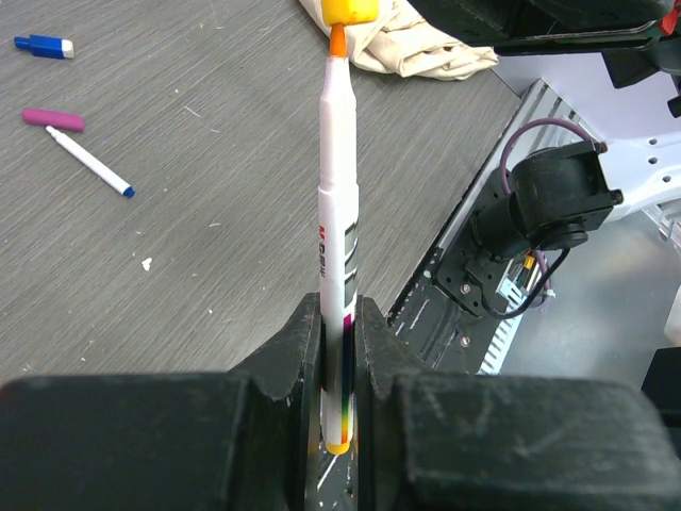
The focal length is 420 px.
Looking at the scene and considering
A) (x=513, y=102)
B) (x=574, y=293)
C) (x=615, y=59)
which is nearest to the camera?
(x=615, y=59)

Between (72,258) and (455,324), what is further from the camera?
(455,324)

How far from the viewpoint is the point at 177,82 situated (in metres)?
0.392

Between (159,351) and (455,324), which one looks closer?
(159,351)

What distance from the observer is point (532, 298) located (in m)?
0.450

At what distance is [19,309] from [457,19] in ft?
1.083

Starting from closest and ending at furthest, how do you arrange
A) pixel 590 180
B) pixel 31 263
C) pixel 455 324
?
pixel 31 263
pixel 590 180
pixel 455 324

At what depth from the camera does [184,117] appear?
0.385 meters

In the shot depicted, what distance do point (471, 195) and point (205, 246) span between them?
1.036 ft

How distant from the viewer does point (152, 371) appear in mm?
313

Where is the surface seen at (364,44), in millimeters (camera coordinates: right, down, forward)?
(26, -234, 455)

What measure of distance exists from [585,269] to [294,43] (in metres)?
0.458

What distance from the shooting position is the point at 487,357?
43.6cm

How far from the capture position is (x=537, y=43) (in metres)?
0.122

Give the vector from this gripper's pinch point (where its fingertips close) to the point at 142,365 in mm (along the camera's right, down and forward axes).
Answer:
(-147, 64, 162)

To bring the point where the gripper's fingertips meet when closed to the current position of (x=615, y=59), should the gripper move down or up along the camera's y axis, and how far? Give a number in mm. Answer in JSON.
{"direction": "up", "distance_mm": 114}

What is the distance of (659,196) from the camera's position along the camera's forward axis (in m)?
0.341

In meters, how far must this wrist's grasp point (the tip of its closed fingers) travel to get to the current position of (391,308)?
0.273

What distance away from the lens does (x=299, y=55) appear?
18.15 inches

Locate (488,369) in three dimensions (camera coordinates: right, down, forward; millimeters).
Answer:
(154, 117, 432)

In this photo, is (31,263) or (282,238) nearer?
(31,263)

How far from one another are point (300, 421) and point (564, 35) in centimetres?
11.8

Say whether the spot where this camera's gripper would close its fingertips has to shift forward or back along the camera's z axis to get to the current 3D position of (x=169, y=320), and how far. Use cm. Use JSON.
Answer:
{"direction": "forward", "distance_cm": 17.9}

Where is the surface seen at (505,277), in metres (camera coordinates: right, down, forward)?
(0.191, 0.023, 0.482)

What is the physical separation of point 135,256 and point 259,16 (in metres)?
0.300

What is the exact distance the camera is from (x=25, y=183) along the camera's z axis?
12.45 inches

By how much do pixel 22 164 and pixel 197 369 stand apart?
0.209m
